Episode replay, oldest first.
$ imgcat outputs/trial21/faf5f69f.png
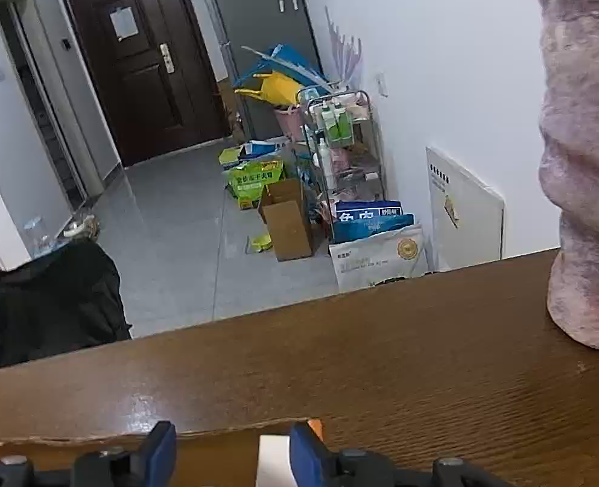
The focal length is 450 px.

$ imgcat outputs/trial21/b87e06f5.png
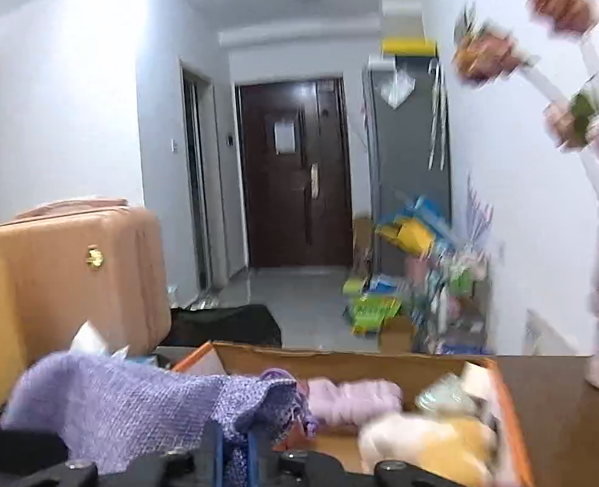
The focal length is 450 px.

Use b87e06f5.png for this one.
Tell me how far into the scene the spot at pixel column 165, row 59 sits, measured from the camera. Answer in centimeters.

313.4 centimetres

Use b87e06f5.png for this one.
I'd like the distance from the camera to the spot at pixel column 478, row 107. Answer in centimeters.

206.0 centimetres

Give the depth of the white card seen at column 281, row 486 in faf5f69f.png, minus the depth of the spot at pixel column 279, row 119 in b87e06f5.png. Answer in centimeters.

-457.2 centimetres

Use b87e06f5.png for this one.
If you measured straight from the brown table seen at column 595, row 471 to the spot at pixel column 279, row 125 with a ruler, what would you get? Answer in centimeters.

471.0 centimetres

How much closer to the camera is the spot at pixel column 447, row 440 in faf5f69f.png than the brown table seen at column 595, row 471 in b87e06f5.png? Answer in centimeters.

6.1 centimetres

